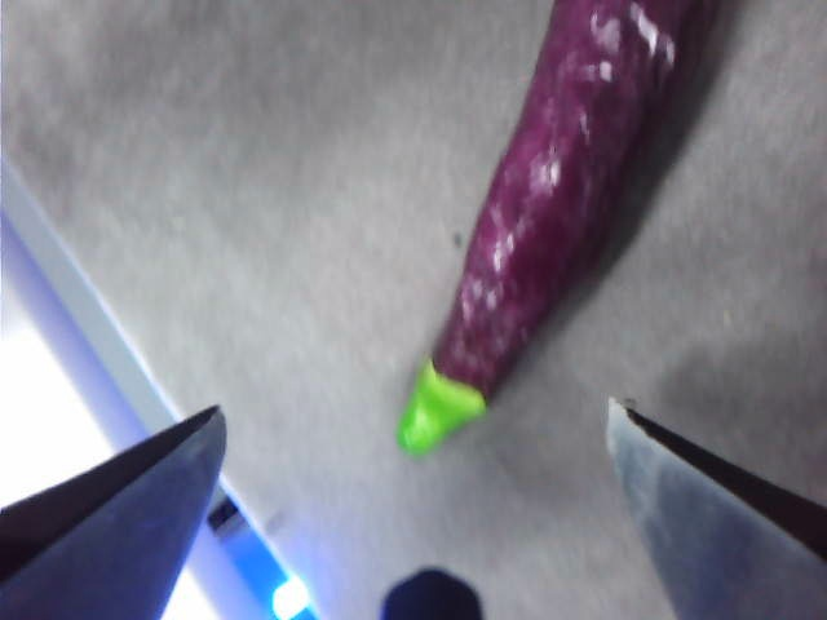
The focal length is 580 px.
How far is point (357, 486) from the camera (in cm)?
18.5
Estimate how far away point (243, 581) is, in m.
0.193
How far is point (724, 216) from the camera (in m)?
0.163
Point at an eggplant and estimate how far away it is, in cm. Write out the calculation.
Position in the image: (569, 181)
Edges: (487, 193), (595, 242)
Apparent size = sqrt((595 - 487)^2 + (242 - 193)^2) = 119 px
True size ≈ 3.1 cm
Distance = focal length * true size / apparent size = 580 * 3.1 / 119 = 15.1 cm
